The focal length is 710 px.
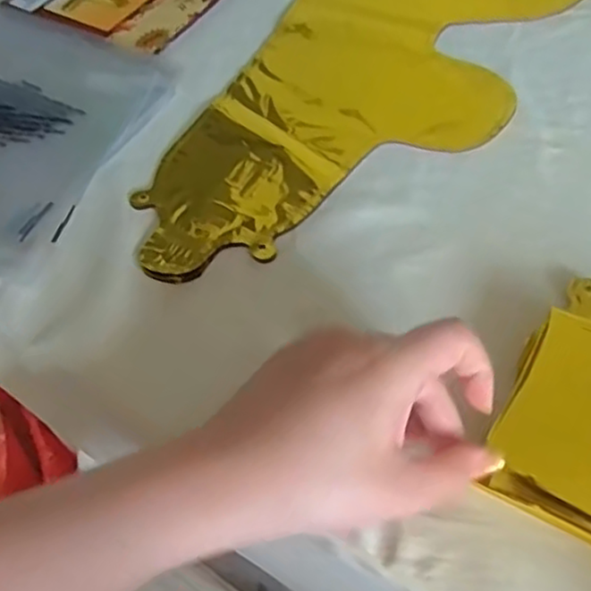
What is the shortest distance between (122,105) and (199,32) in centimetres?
10.6

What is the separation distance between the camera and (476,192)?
0.449m

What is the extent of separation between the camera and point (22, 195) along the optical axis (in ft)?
1.463

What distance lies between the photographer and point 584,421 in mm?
340

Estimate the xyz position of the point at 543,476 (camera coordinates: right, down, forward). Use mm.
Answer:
(113, 83, 334)

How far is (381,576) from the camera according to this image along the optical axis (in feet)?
1.064

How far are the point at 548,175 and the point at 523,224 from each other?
48 millimetres

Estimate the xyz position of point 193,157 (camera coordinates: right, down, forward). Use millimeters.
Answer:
(-71, -95, 485)

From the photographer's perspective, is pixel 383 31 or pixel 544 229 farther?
pixel 383 31

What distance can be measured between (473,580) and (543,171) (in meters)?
0.260

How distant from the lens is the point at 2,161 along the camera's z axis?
46.8 centimetres

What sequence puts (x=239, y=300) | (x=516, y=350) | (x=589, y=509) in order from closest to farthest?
(x=589, y=509) < (x=516, y=350) < (x=239, y=300)

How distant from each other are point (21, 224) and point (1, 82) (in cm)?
14.9

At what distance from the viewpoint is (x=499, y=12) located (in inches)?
22.09

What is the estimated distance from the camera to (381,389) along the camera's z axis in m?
0.291

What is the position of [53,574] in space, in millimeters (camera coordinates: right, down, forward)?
(-104, 120, 304)

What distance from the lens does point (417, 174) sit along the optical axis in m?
0.462

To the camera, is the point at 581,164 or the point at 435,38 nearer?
the point at 581,164

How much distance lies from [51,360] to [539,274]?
281 mm

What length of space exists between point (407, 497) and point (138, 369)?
0.174m

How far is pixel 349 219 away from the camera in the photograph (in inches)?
17.43

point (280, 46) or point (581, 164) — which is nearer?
point (581, 164)

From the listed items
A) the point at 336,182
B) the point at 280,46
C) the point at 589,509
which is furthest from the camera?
the point at 280,46
